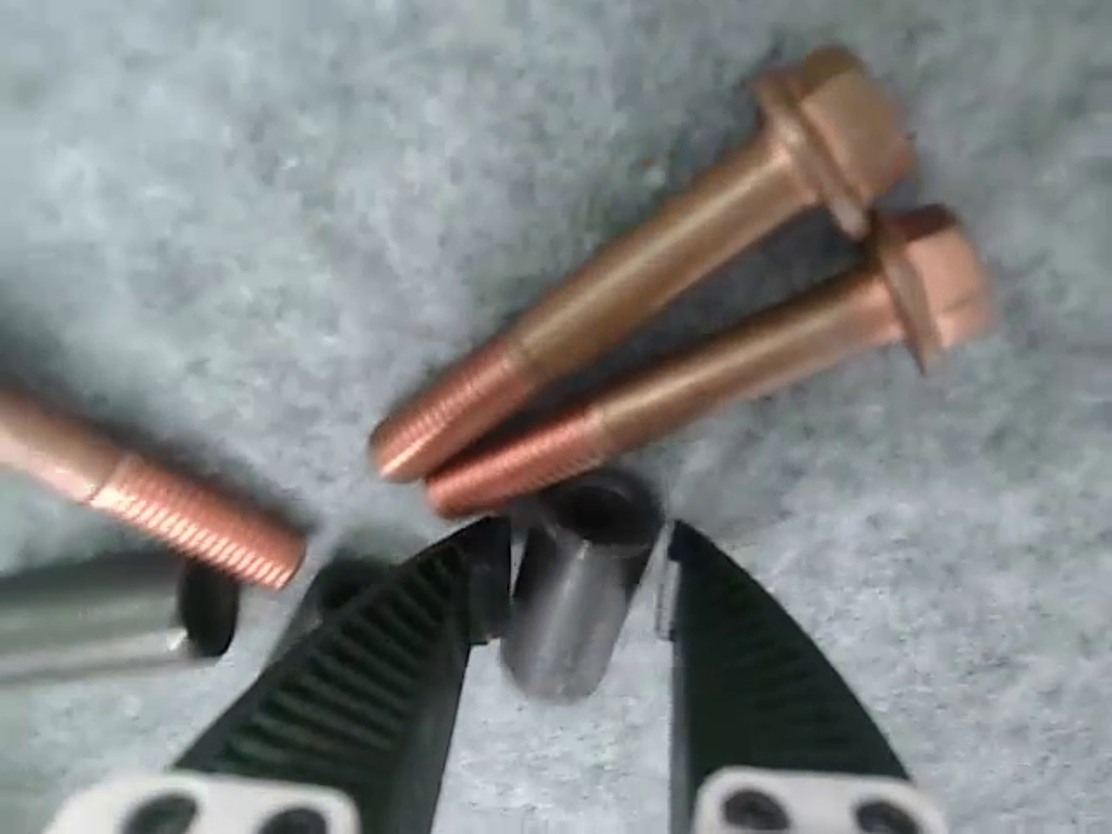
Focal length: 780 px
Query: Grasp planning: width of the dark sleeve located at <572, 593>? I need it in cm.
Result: Just about 1.7 centimetres.
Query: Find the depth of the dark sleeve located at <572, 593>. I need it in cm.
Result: That's 11.0 centimetres.
